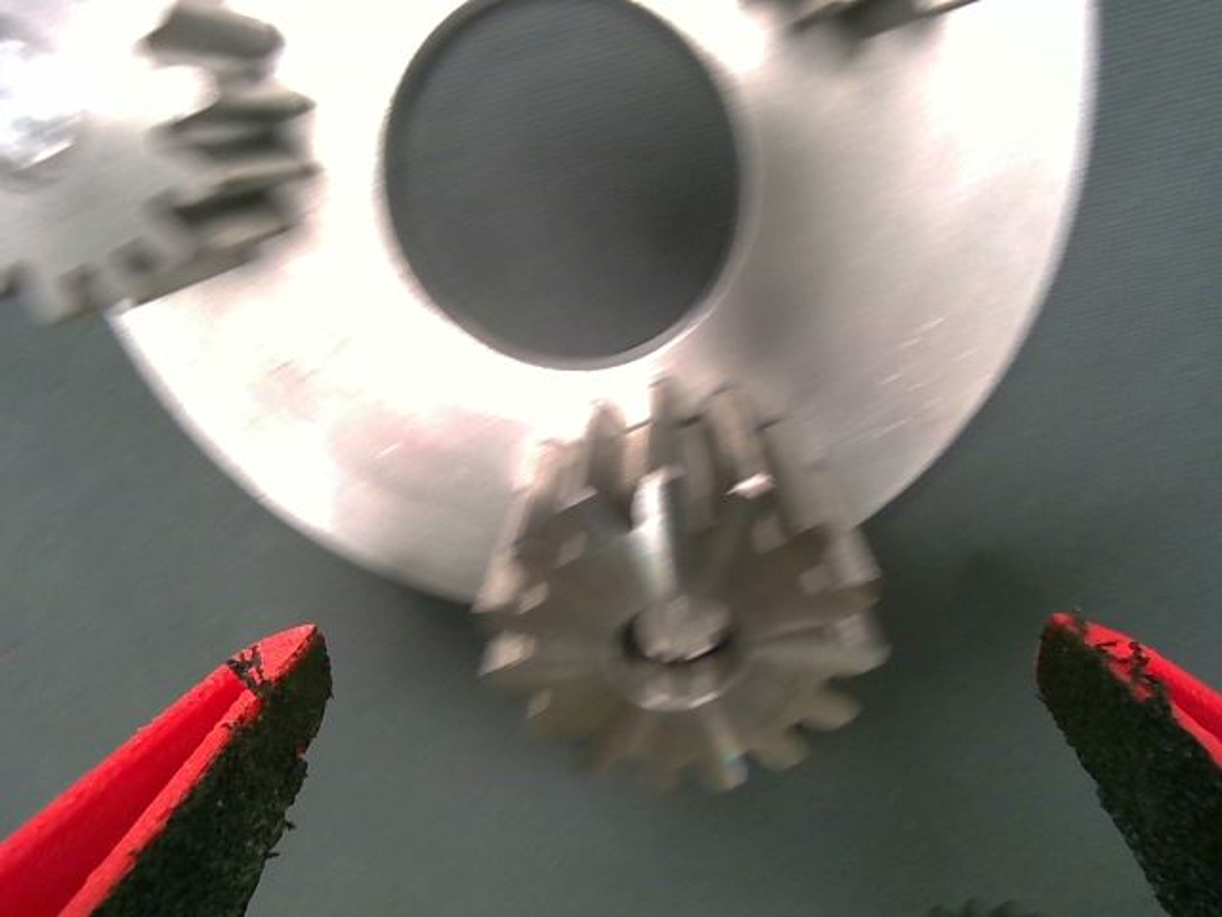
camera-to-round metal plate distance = 9.6 centimeters.
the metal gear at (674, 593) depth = 8.9 centimeters.
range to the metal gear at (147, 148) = 7.1 centimeters.
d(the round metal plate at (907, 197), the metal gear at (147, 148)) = 8.8 centimeters.
